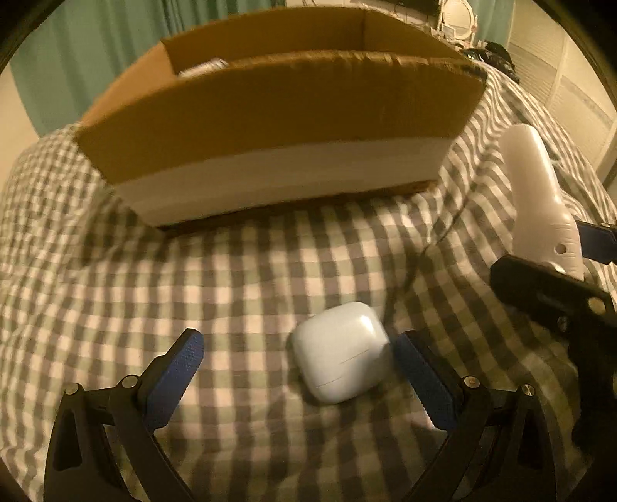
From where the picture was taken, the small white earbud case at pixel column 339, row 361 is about 0.096 metres away.
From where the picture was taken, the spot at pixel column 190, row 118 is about 0.060 metres away.
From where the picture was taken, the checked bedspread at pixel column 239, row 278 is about 0.123 metres away.
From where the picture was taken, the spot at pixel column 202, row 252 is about 0.128 metres away.
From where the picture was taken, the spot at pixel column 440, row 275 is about 0.118 metres away.
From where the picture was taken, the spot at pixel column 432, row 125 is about 0.075 metres away.
